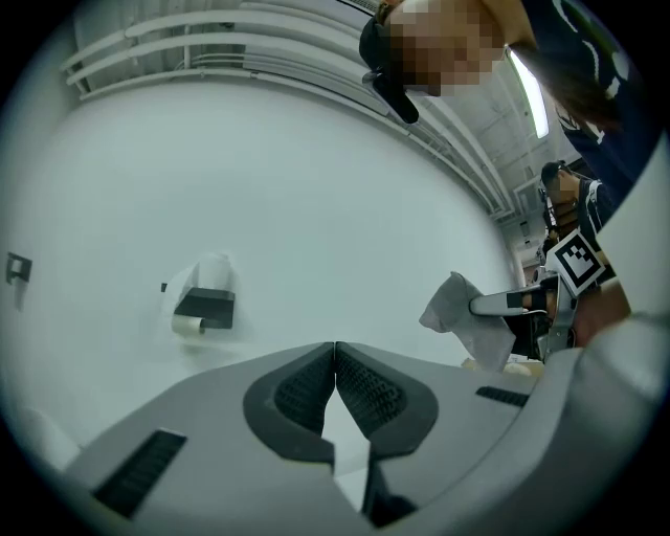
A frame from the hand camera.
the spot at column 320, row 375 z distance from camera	9.1 cm
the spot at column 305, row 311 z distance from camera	49.5 cm
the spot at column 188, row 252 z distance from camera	39.3 cm
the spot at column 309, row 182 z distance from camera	65.2 cm
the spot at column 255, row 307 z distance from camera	44.3 cm
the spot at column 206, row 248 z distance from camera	42.3 cm
